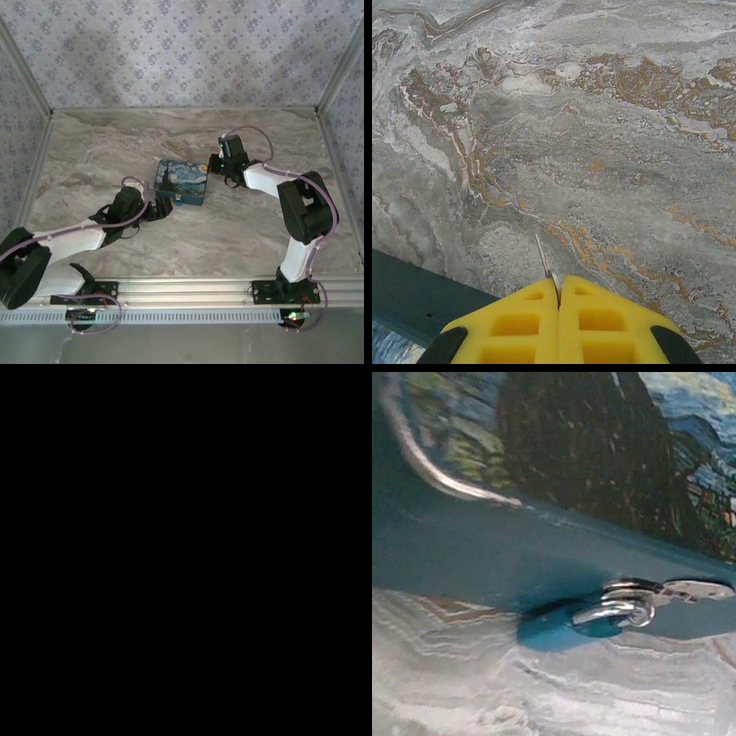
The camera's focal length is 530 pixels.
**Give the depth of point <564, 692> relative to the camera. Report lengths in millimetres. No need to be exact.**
Roughly 179 mm.

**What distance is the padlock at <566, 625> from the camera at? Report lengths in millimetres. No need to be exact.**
I'd estimate 159 mm.

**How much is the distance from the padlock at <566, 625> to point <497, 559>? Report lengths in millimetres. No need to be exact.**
Roughly 48 mm.

